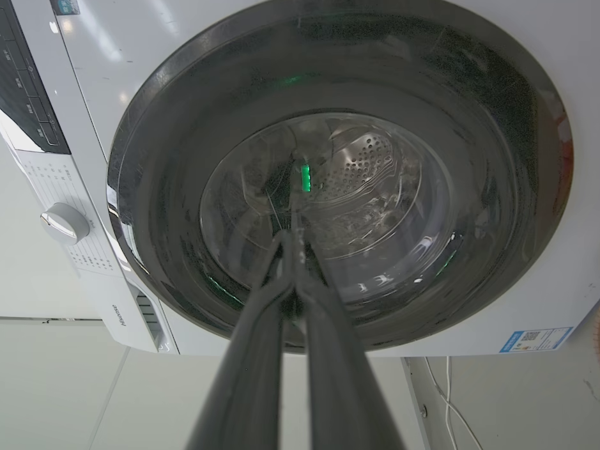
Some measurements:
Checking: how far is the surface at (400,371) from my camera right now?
The depth is 137.2 cm.
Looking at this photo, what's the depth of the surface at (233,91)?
Depth: 26.7 cm.
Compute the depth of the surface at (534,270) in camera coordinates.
I'd estimate 46.4 cm.
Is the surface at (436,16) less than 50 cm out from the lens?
yes
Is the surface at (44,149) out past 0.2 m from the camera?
yes
